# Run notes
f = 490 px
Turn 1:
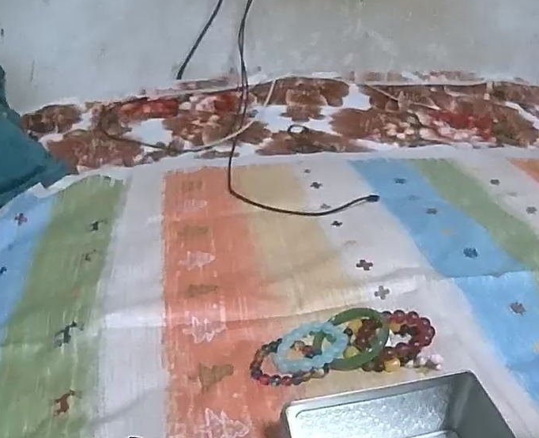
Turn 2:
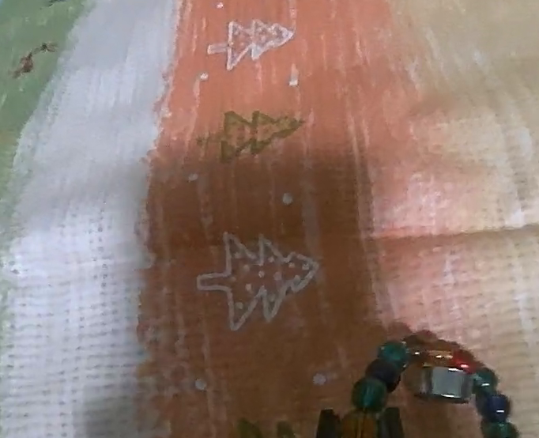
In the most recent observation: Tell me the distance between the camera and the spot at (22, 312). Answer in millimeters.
around 174 millimeters
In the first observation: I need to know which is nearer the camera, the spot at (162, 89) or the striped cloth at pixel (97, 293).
the striped cloth at pixel (97, 293)
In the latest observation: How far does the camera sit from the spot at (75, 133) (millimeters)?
around 219 millimeters
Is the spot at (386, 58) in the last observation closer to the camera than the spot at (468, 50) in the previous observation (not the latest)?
yes
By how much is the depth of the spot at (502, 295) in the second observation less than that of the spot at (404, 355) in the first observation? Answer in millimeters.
275 millimeters
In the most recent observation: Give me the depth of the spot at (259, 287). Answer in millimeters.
around 164 millimeters
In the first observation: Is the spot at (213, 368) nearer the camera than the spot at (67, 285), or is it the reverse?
the spot at (213, 368)
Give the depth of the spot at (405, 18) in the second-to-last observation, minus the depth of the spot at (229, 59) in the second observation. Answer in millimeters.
884 millimeters
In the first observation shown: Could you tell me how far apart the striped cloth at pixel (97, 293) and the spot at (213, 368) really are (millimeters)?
around 186 millimeters
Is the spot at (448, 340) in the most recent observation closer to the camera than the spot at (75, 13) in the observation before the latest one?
yes
